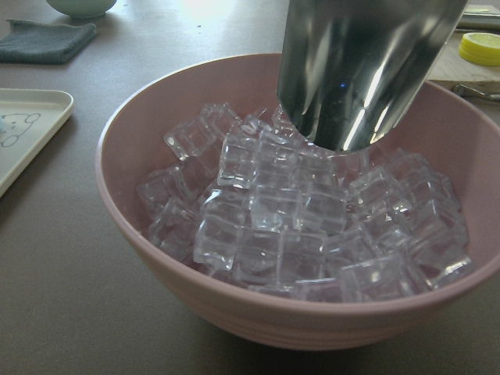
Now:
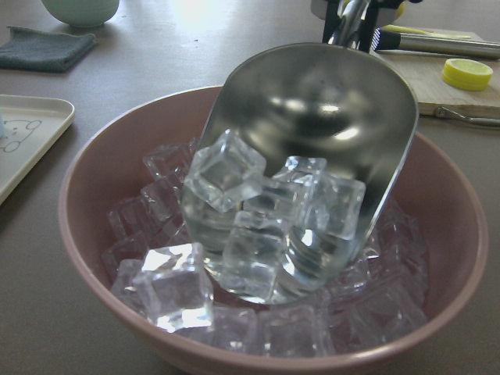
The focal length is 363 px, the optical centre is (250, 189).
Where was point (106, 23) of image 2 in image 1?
[107, 12]
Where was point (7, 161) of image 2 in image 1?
[5, 156]
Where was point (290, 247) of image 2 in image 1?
moved
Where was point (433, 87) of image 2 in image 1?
[450, 64]
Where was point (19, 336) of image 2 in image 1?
[15, 338]
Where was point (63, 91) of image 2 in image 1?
[63, 83]
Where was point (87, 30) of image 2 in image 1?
[88, 21]
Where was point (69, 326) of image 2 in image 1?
[68, 327]
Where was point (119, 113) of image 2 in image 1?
[120, 103]
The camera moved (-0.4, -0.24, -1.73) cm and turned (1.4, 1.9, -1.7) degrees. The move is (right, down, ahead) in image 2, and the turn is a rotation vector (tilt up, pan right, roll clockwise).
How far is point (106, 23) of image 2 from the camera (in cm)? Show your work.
In image 1: (107, 12)
Lens distortion: small
Without the rotation = (107, 12) rotated by (-1.4, -1.9, 1.7) degrees = (100, 16)
Shift in y = 16 − 23 = -7 px, too small to triangulate
Depth by eye ≈ 66.2 cm
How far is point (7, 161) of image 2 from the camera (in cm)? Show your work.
In image 1: (5, 156)
Lens distortion: small
Without the rotation = (5, 156) rotated by (-1.4, -1.9, 1.7) degrees = (-11, 157)
Shift in x = -11 − 7 = -18 px
Pixels from centre = -11 − 250 = -261 px
Depth = (focal length × move right − pixels from centre × move ahead) / shift = (363 × (-0.4) − (-261) × (-1.73)) / (-18) = (-145.2 − 451.53) / (-18) = -596.73 / (-18) = 33.2 cm
